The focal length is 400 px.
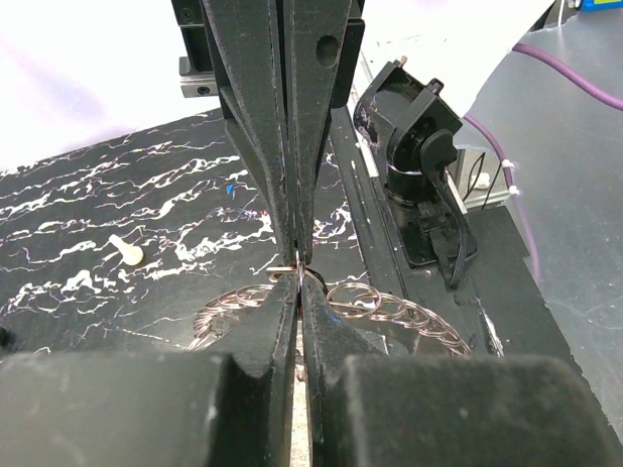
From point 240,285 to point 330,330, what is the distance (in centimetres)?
35.7

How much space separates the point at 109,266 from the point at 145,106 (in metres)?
0.28

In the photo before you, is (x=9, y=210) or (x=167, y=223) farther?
(x=9, y=210)

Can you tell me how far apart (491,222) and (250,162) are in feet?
1.06

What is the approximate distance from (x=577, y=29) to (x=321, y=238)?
1.549 ft

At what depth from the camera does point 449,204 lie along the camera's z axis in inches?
16.30

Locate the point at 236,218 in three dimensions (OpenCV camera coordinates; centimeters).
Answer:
(-9.3, -1.9, 48.9)

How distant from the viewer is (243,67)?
0.13 meters

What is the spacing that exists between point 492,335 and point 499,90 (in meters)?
0.34

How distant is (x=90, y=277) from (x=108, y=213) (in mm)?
101

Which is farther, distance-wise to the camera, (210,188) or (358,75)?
(358,75)

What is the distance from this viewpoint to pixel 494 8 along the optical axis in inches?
12.00

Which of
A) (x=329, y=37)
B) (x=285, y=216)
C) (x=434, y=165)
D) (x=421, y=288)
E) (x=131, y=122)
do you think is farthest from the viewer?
(x=131, y=122)

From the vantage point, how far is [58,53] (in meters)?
0.54

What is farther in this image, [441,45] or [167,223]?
[167,223]

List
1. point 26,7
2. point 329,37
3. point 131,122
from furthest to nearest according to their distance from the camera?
1. point 131,122
2. point 26,7
3. point 329,37

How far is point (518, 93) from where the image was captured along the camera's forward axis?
51.3cm

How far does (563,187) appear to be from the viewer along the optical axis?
426 millimetres

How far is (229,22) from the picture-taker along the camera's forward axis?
0.12 meters

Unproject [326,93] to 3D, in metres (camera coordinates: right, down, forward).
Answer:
(0.005, -0.048, 0.135)

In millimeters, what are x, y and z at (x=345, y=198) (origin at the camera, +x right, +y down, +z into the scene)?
(40, -42, 474)

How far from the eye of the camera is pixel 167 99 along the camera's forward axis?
0.62 meters

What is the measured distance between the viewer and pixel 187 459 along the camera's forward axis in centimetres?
3.4
